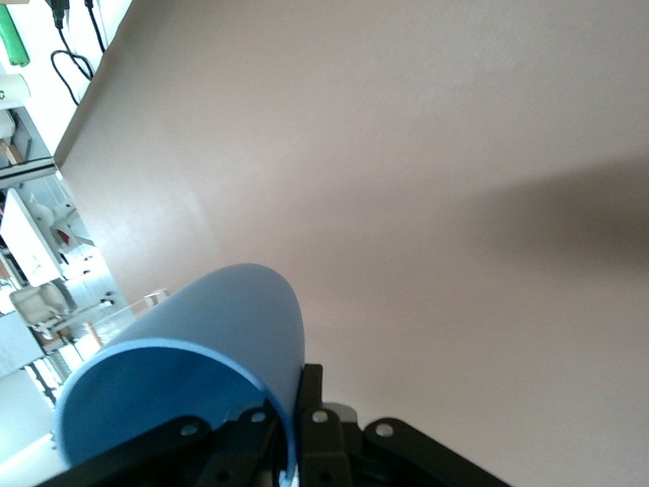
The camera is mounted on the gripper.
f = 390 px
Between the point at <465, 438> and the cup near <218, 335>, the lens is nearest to the cup near <218, 335>.
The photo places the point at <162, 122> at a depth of sixty-four centimetres.
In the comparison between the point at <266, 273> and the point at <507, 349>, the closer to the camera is the point at <266, 273>.
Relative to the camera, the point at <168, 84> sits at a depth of fifty-eight centimetres.
